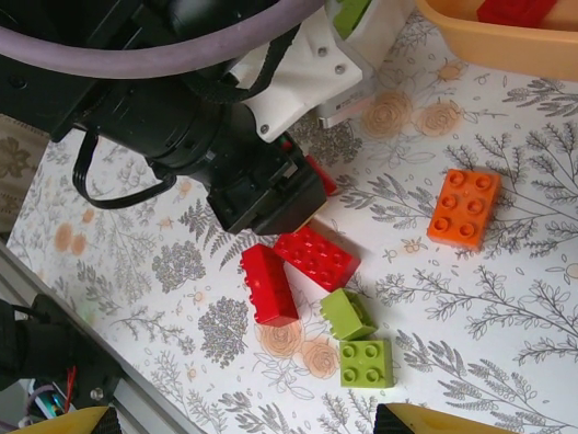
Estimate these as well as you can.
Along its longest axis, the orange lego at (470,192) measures 0.050m.
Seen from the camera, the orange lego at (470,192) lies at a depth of 0.273m.
